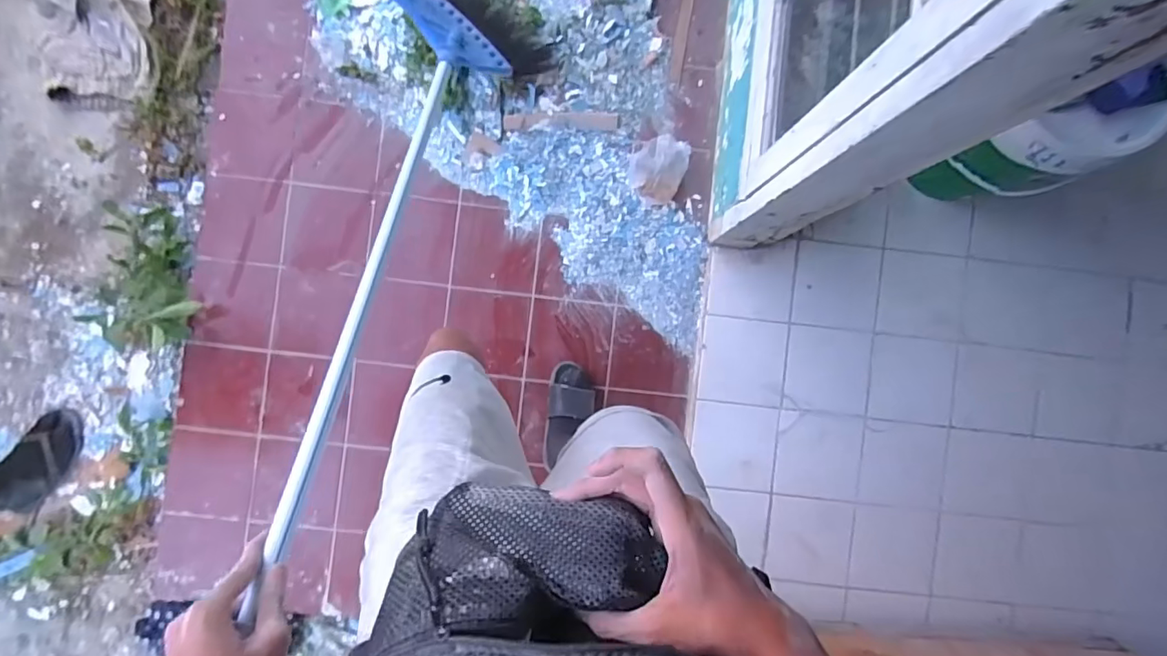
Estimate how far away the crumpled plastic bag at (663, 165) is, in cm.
123.2
